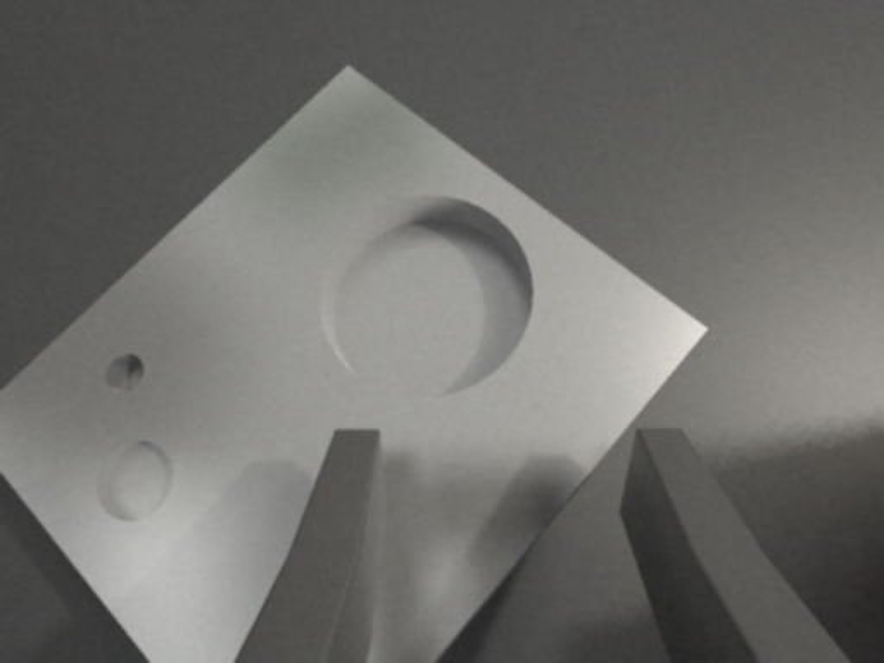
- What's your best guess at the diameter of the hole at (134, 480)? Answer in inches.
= 0.7
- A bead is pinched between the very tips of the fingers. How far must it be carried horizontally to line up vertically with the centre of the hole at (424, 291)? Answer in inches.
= 1.8
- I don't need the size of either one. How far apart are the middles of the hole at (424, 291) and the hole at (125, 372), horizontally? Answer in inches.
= 2.8
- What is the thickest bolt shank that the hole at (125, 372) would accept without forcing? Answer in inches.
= 0.4
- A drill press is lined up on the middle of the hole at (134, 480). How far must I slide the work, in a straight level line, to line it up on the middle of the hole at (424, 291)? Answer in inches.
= 3.0
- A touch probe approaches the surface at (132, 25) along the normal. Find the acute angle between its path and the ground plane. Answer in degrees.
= 90
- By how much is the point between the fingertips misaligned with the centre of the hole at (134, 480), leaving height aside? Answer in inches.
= 3.2
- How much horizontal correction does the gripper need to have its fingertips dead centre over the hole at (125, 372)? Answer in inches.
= 3.5
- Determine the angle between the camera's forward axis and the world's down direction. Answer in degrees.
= 17
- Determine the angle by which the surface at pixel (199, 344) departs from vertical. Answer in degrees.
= 90
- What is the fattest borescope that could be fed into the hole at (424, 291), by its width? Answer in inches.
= 2.0
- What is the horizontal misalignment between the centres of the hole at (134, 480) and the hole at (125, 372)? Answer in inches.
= 1.0
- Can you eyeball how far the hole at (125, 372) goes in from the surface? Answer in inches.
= 0.4
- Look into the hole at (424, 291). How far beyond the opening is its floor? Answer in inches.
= 0.5
